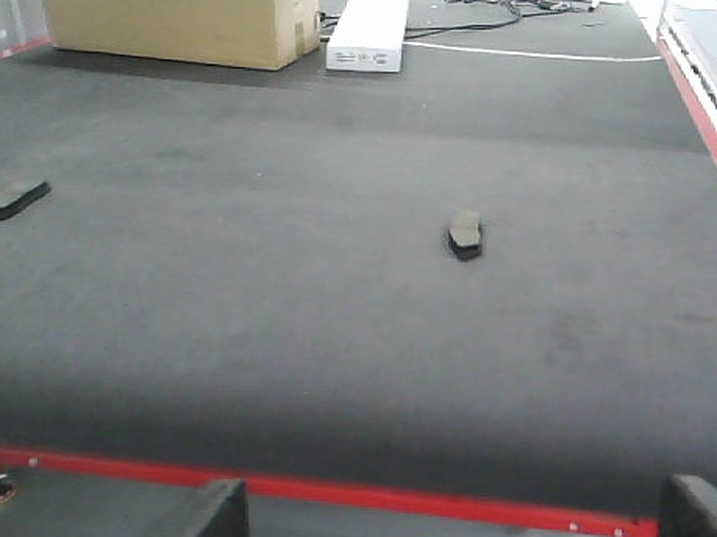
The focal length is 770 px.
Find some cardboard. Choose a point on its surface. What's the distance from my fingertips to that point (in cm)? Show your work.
Where the fingertips would meet: pixel (453, 534), depth: about 12.0 cm
Cardboard: pixel (242, 30), depth: about 141.7 cm
Ahead = object depth - fingertip depth = 141.7 - 12.0 = 129.7 cm
Right of the fingertips: about -38.1 cm
Down from the fingertips: about -59.9 cm
Total distance = sqrt(ahead^2 + right^2 + down^2) = sqrt(129.7^2 + (-38.1)^2 + (-59.9)^2) = 147.9 cm
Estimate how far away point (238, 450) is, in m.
0.566
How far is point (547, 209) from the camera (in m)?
0.935
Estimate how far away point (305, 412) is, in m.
0.568
